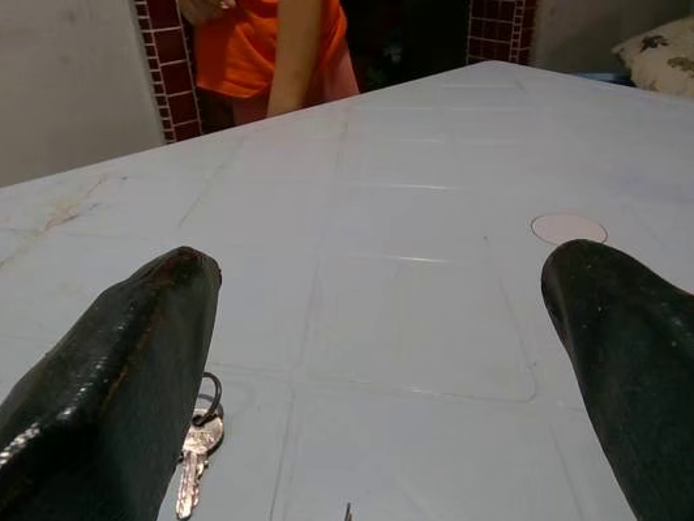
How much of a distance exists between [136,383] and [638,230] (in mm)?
384

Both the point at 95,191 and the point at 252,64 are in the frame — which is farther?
the point at 252,64

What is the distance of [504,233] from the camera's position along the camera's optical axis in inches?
14.71

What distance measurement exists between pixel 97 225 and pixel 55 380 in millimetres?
390

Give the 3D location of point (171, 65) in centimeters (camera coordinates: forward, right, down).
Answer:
(85.3, -28.4, -31.5)

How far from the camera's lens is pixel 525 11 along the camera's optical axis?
1.245m

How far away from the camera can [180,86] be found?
0.871m

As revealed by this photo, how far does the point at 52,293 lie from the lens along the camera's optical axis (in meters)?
0.336

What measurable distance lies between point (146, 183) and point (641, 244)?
0.403 meters

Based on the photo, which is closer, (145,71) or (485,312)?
(485,312)

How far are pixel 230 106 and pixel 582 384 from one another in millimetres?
903

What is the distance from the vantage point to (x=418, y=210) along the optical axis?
0.409 m

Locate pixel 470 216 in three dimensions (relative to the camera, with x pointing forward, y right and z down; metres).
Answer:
(0.399, 0.092, -0.034)

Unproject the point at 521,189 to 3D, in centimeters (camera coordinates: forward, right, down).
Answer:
(43.5, 14.2, -5.8)

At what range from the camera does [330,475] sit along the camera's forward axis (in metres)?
0.212

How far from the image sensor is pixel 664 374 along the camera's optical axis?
6.8 centimetres

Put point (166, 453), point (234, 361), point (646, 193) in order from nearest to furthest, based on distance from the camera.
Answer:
1. point (166, 453)
2. point (234, 361)
3. point (646, 193)

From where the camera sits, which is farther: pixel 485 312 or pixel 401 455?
pixel 485 312

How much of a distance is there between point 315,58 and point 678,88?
0.778 m

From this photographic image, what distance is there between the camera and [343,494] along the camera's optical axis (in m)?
0.205

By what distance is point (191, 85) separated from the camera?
2.881 feet

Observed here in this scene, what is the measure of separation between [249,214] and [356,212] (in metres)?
0.084

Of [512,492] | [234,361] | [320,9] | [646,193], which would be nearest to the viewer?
[512,492]
